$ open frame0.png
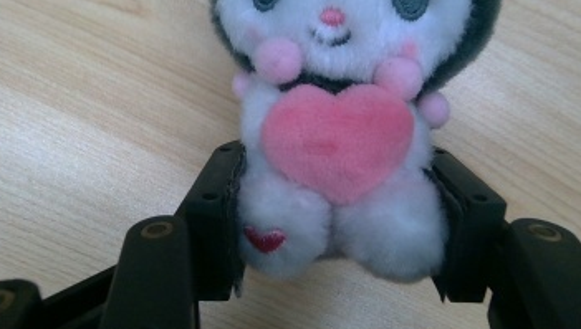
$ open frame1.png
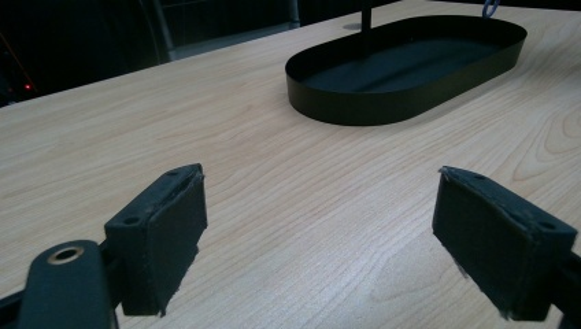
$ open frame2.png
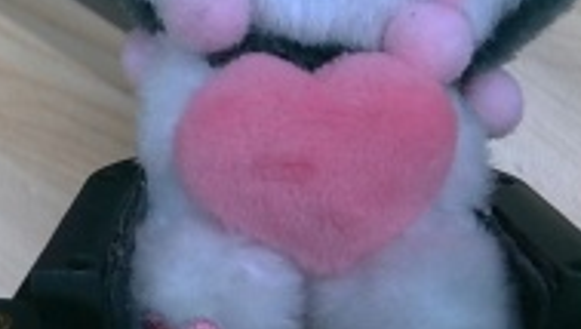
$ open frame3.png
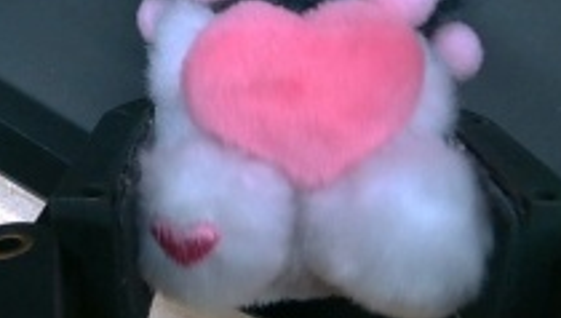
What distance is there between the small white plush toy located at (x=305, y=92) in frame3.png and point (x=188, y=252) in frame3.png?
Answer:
2.4 cm
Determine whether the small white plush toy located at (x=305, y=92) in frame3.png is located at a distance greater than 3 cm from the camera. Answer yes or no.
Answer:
Yes
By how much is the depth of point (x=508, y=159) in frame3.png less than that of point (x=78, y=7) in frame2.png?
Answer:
10.6 cm
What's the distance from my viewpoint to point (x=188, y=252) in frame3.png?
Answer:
7.0 cm
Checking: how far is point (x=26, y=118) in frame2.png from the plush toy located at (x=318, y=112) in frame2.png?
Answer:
14.2 cm
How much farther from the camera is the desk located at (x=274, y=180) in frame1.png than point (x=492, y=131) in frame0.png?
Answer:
8.3 cm
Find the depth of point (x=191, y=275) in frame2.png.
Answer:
6.7 cm
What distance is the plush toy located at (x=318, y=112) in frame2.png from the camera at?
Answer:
6.5 cm
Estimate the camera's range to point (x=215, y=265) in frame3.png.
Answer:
7.0 cm
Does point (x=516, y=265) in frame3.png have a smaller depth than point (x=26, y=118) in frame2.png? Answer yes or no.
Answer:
Yes
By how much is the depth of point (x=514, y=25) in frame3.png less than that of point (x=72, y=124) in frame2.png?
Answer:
5.1 cm
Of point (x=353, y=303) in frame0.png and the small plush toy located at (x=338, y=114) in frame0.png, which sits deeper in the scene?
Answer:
Point (x=353, y=303) in frame0.png
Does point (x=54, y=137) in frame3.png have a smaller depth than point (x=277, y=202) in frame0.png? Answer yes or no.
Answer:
No
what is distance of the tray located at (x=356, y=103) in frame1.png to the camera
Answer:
24.8 cm
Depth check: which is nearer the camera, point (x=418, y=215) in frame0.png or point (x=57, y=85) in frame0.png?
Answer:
Point (x=418, y=215) in frame0.png
